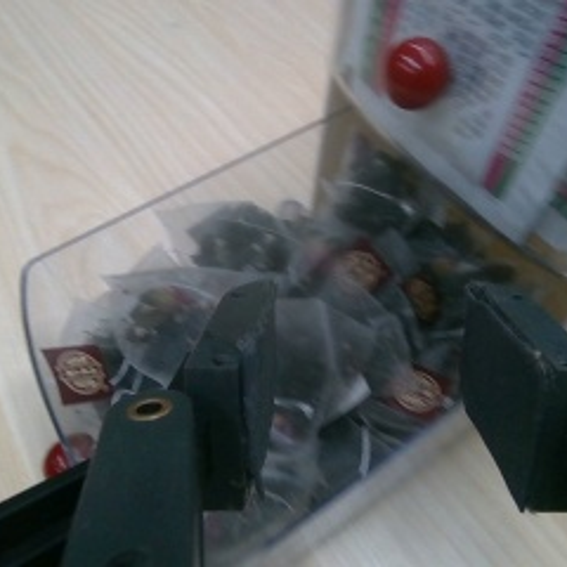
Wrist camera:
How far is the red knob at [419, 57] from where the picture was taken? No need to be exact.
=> About 0.12 m.
